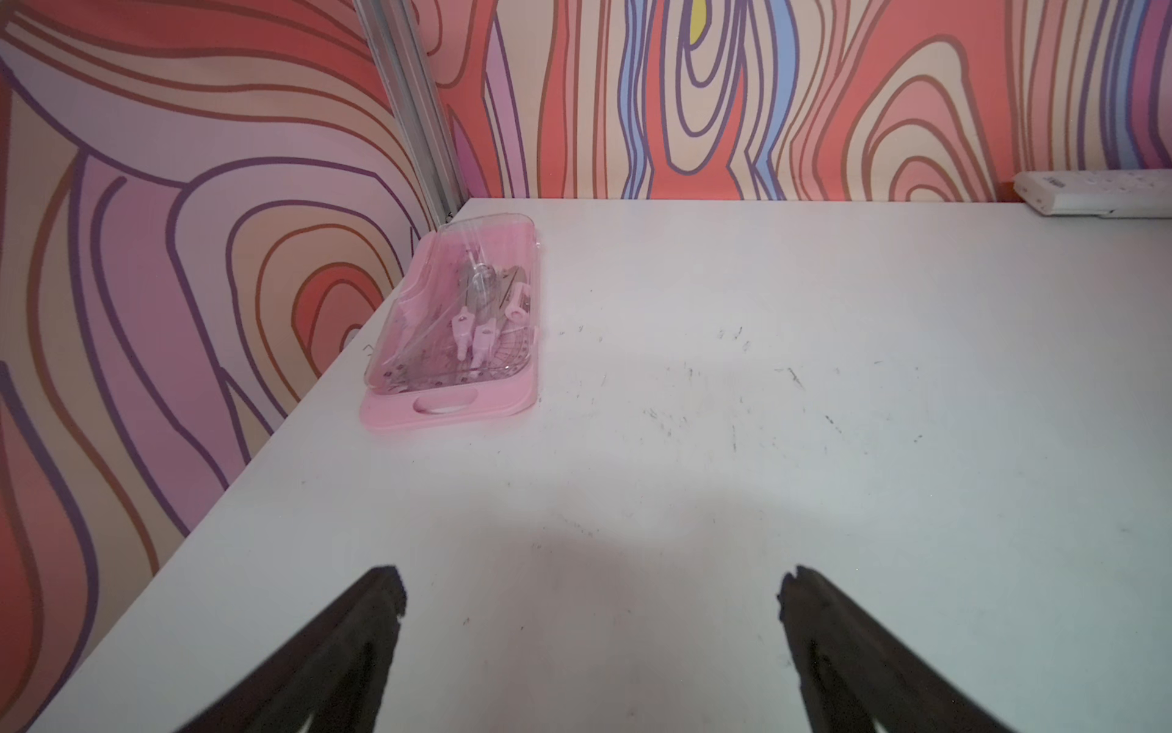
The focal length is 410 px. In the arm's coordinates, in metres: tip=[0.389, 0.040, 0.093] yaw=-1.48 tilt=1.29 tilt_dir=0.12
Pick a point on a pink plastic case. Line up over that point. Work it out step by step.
Pink plastic case: at (456, 324)
Where the gripper would land: (612, 681)
Offset right in the picture ≈ -0.096 m
Offset up in the picture ≈ 0.182 m
Picture right, in the arm's axes = (cos(yaw), sin(yaw)) = (cos(-1.48), sin(-1.48)) = (0.091, -0.996)
Picture up, in the arm's axes = (-sin(yaw), cos(yaw)) = (0.996, 0.091)
Move = offset right × picture right + offset up × picture up = -0.096 × (0.091, -0.996) + 0.182 × (0.996, 0.091) = (0.173, 0.112) m
Goal = tip + move = (0.389, 0.040) + (0.173, 0.112) = (0.562, 0.152) m
Length of the move = √(0.173² + 0.112²) = 0.206 m
Lined up before the move (within 0.02 m)? 0.206 ≥ 0.02, so no
